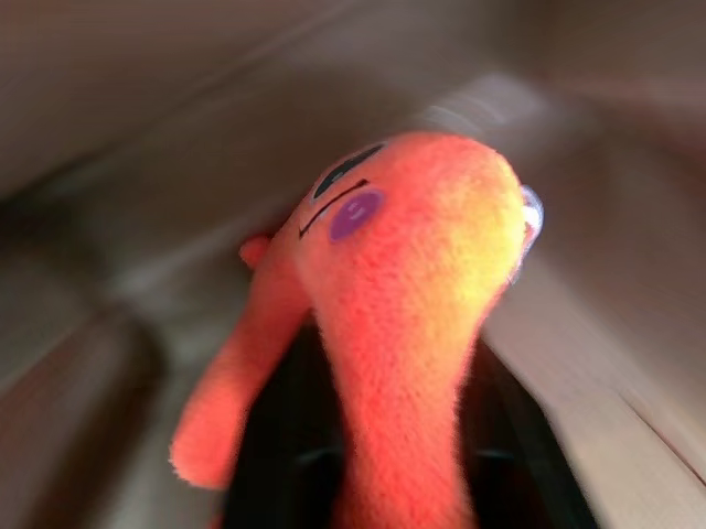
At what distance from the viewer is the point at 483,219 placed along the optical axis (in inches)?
2.73

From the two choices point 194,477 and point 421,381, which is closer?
point 421,381

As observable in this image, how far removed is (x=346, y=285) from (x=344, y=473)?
2.7 cm

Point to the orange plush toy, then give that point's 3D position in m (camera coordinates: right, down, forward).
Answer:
[409,287], at (0.009, 0.003, 0.064)

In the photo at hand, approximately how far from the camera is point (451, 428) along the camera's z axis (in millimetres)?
61

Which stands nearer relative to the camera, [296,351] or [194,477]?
[296,351]

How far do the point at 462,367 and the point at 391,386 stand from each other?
12 millimetres

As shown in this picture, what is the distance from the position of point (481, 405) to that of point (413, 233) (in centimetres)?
2.7

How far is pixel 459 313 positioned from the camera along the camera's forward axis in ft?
0.21

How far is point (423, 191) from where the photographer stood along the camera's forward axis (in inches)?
2.80

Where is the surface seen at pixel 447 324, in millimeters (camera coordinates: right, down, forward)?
(15, 9, 64)

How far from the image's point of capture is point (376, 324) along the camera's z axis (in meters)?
0.06

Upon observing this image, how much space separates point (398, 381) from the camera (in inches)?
2.39

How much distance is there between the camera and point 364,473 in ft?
0.19

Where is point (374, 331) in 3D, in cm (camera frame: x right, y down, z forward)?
(0.4, 1.0, 6.3)

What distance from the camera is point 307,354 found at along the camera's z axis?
0.226 feet
